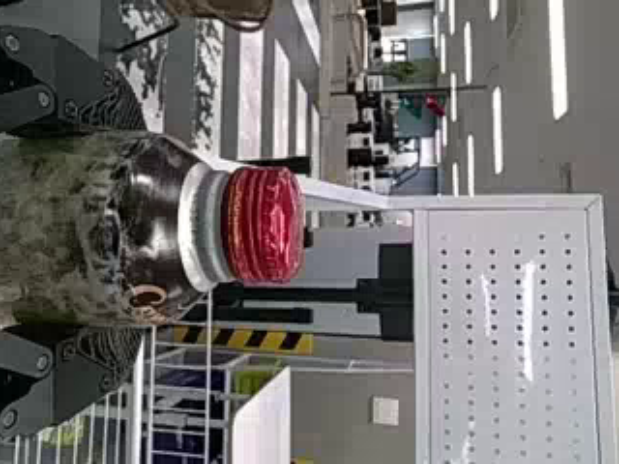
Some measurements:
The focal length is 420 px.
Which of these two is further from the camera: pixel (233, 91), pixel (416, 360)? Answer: In this photo, of pixel (233, 91) and pixel (416, 360), the more distant one is pixel (233, 91).
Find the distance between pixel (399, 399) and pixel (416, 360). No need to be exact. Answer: A straight line from pixel (399, 399) to pixel (416, 360) would be 1.7 metres long.
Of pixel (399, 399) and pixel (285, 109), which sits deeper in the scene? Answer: Seen from the camera, of pixel (399, 399) and pixel (285, 109) the further one is pixel (285, 109).
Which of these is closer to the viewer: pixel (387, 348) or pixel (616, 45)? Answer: Of pixel (387, 348) and pixel (616, 45), the shallower in depth is pixel (387, 348).
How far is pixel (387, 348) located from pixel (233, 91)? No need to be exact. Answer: The straight-line distance between pixel (387, 348) and pixel (233, 91) is 2.2 metres.
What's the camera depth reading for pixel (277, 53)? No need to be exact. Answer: The z-distance from the camera to pixel (277, 53) is 4.4 metres.
